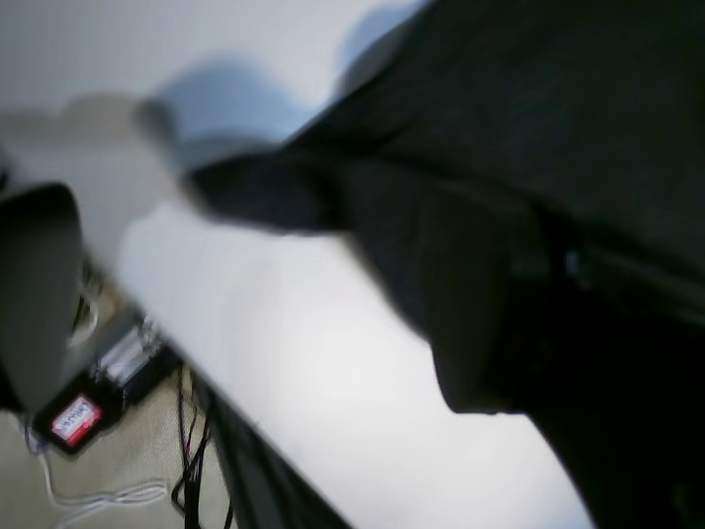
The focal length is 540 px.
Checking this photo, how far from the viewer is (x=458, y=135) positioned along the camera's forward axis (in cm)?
22.4

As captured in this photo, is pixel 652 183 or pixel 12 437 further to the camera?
pixel 12 437

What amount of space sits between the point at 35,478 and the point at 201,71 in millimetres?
1060

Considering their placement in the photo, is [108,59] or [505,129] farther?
[505,129]

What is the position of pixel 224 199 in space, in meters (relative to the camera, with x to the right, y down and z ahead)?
(-0.047, -0.024, 0.192)

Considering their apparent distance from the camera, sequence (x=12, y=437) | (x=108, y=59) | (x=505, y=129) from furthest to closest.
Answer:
(x=12, y=437)
(x=505, y=129)
(x=108, y=59)

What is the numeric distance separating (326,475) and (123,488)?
3.149 ft

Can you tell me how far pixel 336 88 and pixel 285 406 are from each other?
5.20 inches

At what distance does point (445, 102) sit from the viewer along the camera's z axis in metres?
0.22

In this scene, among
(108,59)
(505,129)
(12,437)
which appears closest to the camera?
(108,59)

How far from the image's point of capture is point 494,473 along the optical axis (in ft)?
0.95

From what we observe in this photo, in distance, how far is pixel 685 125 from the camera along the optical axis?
0.28 m

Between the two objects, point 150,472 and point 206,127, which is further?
point 150,472

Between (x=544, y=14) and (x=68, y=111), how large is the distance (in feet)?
0.61

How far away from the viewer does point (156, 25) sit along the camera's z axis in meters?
0.17

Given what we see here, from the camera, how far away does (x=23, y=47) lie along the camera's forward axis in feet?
0.50

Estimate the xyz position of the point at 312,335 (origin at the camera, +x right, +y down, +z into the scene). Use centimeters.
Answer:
(-1.7, 3.0, 22.5)

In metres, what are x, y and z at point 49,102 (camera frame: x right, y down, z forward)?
(-0.098, -0.053, 0.160)

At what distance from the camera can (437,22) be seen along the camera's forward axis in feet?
0.67

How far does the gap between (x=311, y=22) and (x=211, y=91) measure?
43mm

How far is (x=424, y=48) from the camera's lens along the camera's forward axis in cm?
20.5

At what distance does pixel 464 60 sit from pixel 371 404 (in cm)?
15.0

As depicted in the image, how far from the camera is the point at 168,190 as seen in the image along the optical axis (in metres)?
0.18
